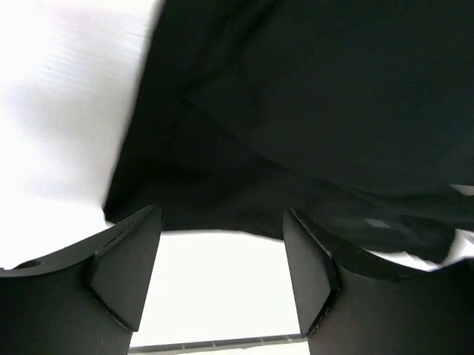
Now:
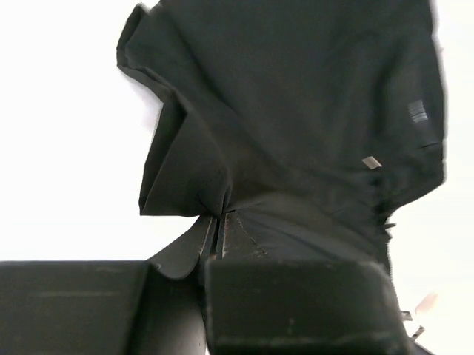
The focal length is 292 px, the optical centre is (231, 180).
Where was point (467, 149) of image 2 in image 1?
out of view
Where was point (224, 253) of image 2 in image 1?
on the gripper
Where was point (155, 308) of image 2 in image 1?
on the gripper
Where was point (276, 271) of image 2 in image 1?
on the gripper
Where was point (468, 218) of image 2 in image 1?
out of view
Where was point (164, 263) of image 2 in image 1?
on the gripper
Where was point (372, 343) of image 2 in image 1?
on the gripper
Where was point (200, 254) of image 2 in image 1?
on the gripper
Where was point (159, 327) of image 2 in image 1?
on the gripper
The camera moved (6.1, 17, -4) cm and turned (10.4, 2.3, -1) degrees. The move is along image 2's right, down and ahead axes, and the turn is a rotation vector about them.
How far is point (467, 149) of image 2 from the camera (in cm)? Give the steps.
Match in image 1: out of view, so can't triangulate
Estimated depth ≈ 49.5 cm
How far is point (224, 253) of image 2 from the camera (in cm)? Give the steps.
Match in image 1: it moves with the camera, so can't triangulate
Estimated depth ≈ 8.5 cm
